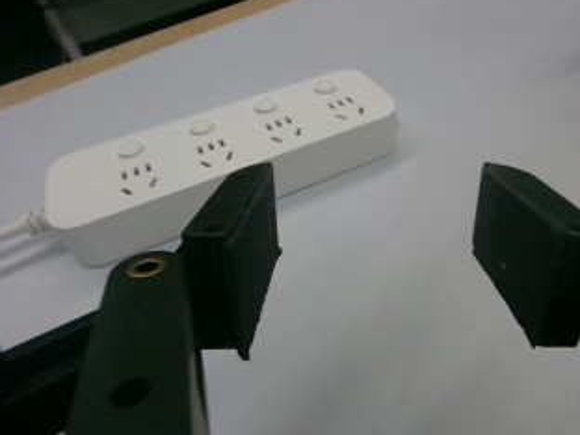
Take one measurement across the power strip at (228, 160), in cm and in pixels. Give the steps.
Real size: about 20.2 cm
Edges: (48, 221), (395, 105)
Apparent size = sqrt((395 - 48)^2 + (221 - 105)^2) = 366 px
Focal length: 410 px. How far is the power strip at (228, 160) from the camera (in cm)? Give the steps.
Distance = focal length * real size / apparent size = 410 * 20.2 / 366 = 22.6 cm
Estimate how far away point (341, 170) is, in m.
0.26
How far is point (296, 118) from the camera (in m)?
0.25
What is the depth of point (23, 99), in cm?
35.4
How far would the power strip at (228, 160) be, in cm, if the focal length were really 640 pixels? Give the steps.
Distance = focal length * real size / apparent size = 640 * 20.2 / 366 = 35.3 cm
